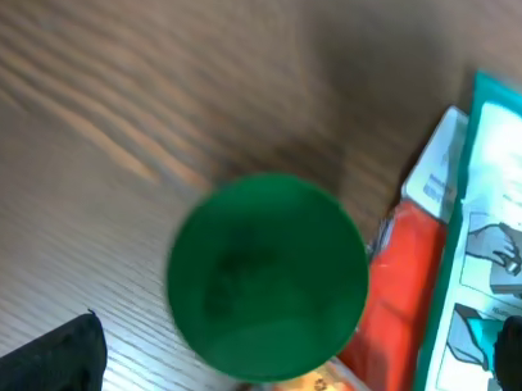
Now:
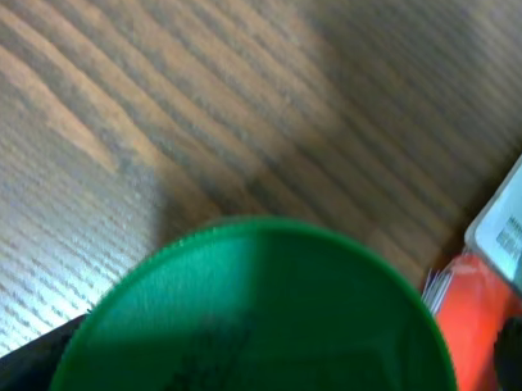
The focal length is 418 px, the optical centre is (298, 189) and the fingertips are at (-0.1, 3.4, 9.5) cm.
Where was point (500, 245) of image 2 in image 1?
[426, 194]
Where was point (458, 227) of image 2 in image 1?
[397, 188]
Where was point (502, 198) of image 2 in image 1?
[422, 162]
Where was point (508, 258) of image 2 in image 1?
[433, 202]
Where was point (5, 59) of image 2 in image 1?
[76, 121]
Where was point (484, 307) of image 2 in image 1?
[417, 234]
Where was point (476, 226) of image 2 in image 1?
[406, 183]
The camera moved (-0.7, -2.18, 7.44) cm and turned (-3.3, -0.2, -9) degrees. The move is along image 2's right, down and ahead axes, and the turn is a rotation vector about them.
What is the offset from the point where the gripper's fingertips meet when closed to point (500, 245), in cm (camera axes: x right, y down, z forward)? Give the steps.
Same point in image 1: (426, 194)
Lens distortion: small
Without the rotation = (426, 194) rotated by (3.3, 0.2, 9) degrees = (427, 190)
Disparity in x = 427 - 500 = -73 px
Pixels from centre = 427 - 298 = 129 px
Depth = (focal length · move right - pixels from centre · move ahead) / disparity = (418 · (-0.7) - 129 · 7.44) / (-73) = (-292.6 - 959.76) / (-73) = -1252.36 / (-73) = 17.2 cm
Right of the camera = (x - centre x) · depth / focal length = (500 - 298) · 17.2 / 418 = 8.3 cm
Down from the camera = (y - centre y) · depth / focal length = (245 - 189) · 17.2 / 418 = 2.3 cm
Offset = (right, down, depth) - fingertips = (8.3, 2.3, 17.2) - (-0.1, 3.4, 9.5) = (8.4, -1.1, 7.7) cm
If I closed now, would that point be between the fingertips? no
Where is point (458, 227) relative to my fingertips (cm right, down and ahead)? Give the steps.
Same point in image 1: (397, 188)
Lens distortion: small
Without the rotation = (397, 188) rotated by (3.3, 0.2, 9) degrees = (399, 180)
Disparity in x = 399 - 458 = -59 px
Pixels from centre = 399 - 298 = 101 px
Depth = (focal length · move right - pixels from centre · move ahead) / disparity = (418 · (-0.7) - 101 · 7.44) / (-59) = (-292.6 - 751.44) / (-59) = -1044.04 / (-59) = 17.7 cm
Right of the camera = (x - centre x) · depth / focal length = (458 - 298) · 17.7 / 418 = 6.8 cm
Down from the camera = (y - centre y) · depth / focal length = (227 - 189) · 17.7 / 418 = 1.6 cm
Offset = (right, down, depth) - fingertips = (6.8, 1.6, 17.7) - (-0.1, 3.4, 9.5) = (6.9, -1.8, 8.2) cm
If I closed now, would that point be between the fingertips? no
